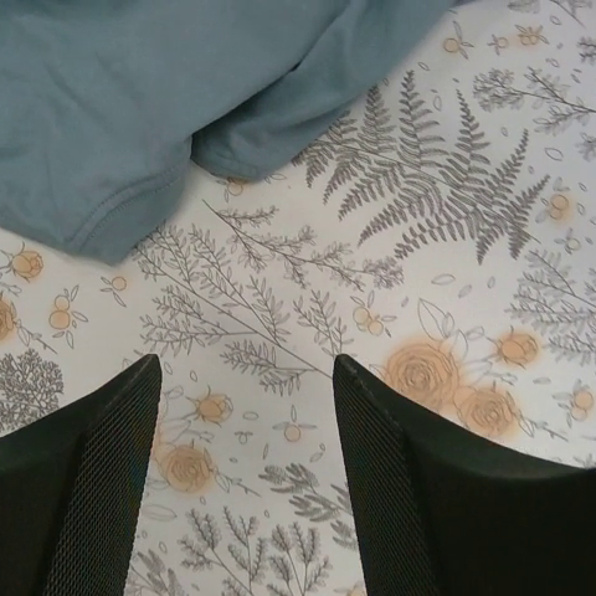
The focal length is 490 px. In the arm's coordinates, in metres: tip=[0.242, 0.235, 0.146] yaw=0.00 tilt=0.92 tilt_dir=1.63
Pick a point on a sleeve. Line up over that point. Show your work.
Sleeve: at (371, 36)
Going straight down, the gripper lands at: (267, 348)
Offset right in the picture ~ 0.055 m
Offset up in the picture ~ 0.156 m
Picture right, in the arm's axes = (cos(yaw), sin(yaw)) = (cos(0.00), sin(0.00)) = (1.000, 0.000)
Picture up, in the arm's axes = (-sin(yaw), cos(yaw)) = (0.000, 1.000)
Move = offset right * picture right + offset up * picture up = 0.055 * (1.000, 0.000) + 0.156 * (0.000, 1.000) = (0.055, 0.156) m
Target = tip + move = (0.242, 0.235) + (0.055, 0.156) = (0.297, 0.391) m
Distance to move = sqrt(0.055**2 + 0.156**2) = 0.165 m
Lined up before the move (within 0.02 m)? 0.165 >= 0.02, so no
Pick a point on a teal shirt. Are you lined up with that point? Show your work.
Teal shirt: at (60, 117)
Going straight down, the gripper lands at: (267, 348)
Offset right in the picture ~ -0.122 m
Offset up in the picture ~ 0.136 m
Picture right, in the arm's axes = (cos(yaw), sin(yaw)) = (cos(0.00), sin(0.00)) = (1.000, 0.000)
Picture up, in the arm's axes = (-sin(yaw), cos(yaw)) = (0.000, 1.000)
Move = offset right * picture right + offset up * picture up = -0.122 * (1.000, 0.000) + 0.136 * (0.000, 1.000) = (-0.122, 0.136) m
Target = tip + move = (0.242, 0.235) + (-0.122, 0.136) = (0.120, 0.371) m
Distance to move = sqrt((-0.122)**2 + 0.136**2) = 0.183 m
Lined up (within 0.02 m)? 0.183 >= 0.02, so no
